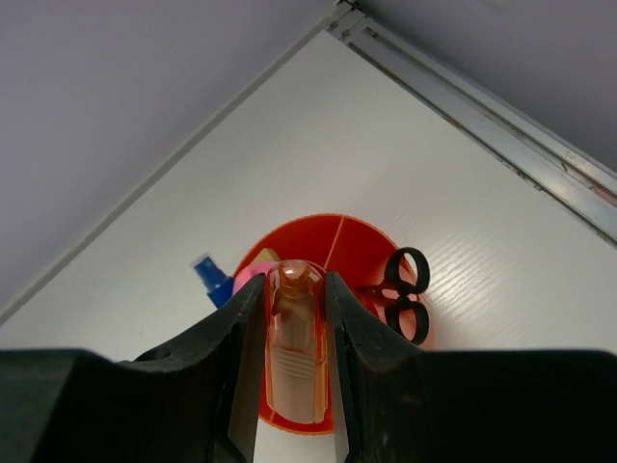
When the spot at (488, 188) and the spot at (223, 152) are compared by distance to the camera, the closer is the spot at (488, 188).
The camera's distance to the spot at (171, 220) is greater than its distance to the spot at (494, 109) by 11.3 centimetres.
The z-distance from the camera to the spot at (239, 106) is 50.9 centimetres.
